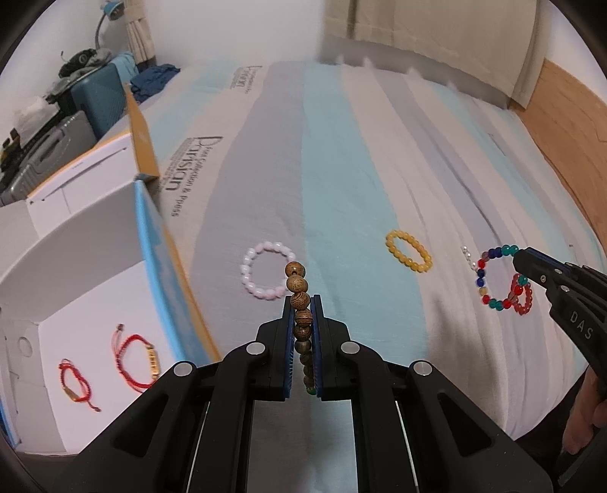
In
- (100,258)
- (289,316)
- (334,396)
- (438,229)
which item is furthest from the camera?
(438,229)

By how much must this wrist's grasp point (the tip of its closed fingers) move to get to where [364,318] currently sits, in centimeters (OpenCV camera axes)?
(7.0, 4.2, 11.4)

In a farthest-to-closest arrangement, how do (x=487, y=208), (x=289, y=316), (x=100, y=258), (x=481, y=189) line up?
(x=481, y=189) → (x=487, y=208) → (x=100, y=258) → (x=289, y=316)

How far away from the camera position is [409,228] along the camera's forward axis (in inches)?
12.64

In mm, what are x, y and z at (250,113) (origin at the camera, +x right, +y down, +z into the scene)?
(-135, -359, 533)

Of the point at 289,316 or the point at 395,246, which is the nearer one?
the point at 289,316

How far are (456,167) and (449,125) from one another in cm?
30.0

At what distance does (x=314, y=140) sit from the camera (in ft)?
1.483

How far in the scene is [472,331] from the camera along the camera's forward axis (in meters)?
0.232

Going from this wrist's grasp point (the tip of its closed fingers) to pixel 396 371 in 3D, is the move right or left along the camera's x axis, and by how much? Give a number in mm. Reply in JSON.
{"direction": "right", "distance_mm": 33}

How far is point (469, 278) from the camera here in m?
0.276

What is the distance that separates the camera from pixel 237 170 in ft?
1.249

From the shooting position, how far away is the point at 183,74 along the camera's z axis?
72.2 centimetres

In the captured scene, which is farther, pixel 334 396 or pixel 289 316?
pixel 289 316

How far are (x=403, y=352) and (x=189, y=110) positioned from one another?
2.581ft

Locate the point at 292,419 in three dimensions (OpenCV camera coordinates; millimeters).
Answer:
(-9, 166, 183)

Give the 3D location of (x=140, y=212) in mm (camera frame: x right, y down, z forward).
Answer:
(-141, -32, 167)

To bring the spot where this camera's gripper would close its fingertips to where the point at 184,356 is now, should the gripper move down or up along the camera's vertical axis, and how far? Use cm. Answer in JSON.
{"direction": "down", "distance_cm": 2.6}

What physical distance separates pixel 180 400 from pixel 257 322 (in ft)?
0.629

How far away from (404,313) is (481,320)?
130 millimetres

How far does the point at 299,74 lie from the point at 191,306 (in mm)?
880

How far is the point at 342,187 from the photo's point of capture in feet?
1.198

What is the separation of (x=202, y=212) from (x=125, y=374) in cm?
24.7

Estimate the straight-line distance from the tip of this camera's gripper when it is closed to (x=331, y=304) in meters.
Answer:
0.129

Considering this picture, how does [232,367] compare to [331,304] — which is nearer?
[232,367]

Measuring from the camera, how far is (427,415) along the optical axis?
4.3cm

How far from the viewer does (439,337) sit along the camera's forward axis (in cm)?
23.1
